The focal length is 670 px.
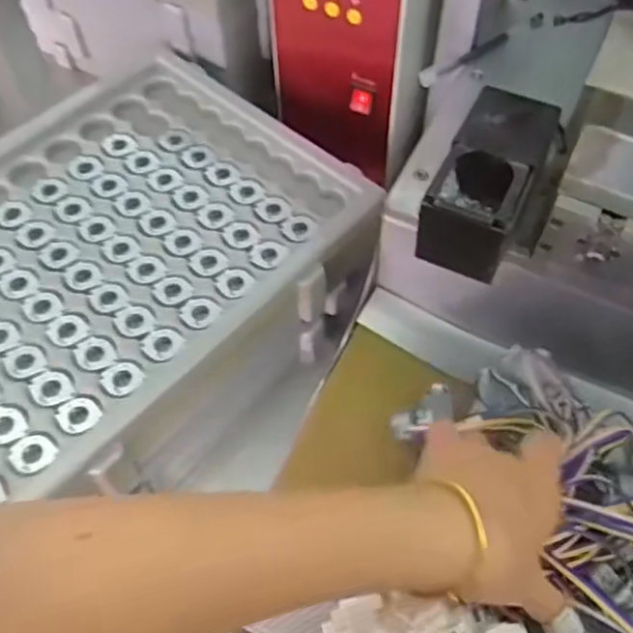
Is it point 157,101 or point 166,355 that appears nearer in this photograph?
point 166,355

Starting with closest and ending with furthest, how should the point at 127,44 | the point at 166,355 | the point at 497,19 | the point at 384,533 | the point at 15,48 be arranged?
1. the point at 384,533
2. the point at 166,355
3. the point at 497,19
4. the point at 127,44
5. the point at 15,48

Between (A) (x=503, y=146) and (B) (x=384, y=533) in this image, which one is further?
(A) (x=503, y=146)

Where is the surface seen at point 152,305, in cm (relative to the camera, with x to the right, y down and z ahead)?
(-12.2, -0.8, 50.5)

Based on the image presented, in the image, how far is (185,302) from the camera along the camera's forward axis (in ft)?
1.660

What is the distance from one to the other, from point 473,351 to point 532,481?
197mm

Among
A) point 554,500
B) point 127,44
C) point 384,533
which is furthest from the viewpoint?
point 127,44

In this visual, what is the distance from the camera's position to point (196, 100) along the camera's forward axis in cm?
62.6

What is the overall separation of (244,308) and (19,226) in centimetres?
20.1

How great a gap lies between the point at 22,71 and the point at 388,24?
698 mm

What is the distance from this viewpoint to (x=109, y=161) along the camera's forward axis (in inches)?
22.98

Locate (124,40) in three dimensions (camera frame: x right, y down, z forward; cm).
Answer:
(-20.8, -30.0, 73.0)

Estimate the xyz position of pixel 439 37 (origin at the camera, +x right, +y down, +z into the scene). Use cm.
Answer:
(10.5, -23.9, 56.0)

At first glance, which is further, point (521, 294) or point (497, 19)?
point (497, 19)

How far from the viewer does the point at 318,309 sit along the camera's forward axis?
55.1 centimetres

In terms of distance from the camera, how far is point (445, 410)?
490mm

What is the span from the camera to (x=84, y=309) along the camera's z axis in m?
0.502

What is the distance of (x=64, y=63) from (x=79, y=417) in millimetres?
526

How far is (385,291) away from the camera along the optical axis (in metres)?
0.546

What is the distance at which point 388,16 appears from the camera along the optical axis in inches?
20.13

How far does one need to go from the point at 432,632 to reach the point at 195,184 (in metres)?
0.393

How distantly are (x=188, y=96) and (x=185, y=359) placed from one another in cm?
28.7

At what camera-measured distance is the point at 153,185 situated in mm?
569
